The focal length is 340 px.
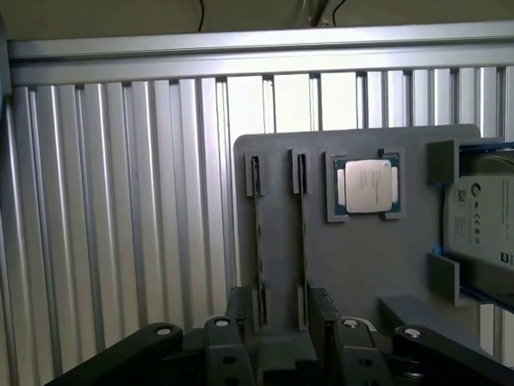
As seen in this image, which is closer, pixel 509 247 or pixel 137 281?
pixel 509 247

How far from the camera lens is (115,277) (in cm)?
29.1

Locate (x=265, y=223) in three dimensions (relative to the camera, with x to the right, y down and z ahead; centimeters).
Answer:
(0.7, 2.6, 28.6)

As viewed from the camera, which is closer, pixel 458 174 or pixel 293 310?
pixel 458 174

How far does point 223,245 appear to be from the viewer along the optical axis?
293 mm

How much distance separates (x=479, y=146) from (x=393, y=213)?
0.076 m

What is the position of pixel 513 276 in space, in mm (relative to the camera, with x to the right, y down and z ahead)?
(161, 52, 213)

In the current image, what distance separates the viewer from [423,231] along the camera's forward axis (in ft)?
0.950

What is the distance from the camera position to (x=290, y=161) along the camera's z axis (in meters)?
0.283

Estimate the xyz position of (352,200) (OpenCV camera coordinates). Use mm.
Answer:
(77, 6, 273)

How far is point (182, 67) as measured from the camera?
28.6 centimetres

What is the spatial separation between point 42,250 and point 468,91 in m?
0.394

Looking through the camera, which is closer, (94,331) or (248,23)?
(94,331)

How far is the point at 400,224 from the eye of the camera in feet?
0.947

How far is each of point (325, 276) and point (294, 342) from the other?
0.064m

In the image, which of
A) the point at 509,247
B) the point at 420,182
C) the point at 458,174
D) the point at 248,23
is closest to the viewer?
the point at 509,247

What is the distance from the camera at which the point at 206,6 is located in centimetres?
110.3

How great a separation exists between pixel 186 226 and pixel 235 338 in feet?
0.674

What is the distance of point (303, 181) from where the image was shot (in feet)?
0.880

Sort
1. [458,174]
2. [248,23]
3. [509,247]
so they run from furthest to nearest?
[248,23], [458,174], [509,247]

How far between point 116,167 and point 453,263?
28.0 cm

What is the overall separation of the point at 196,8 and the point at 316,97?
0.998 meters

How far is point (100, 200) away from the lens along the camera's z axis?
0.289 meters
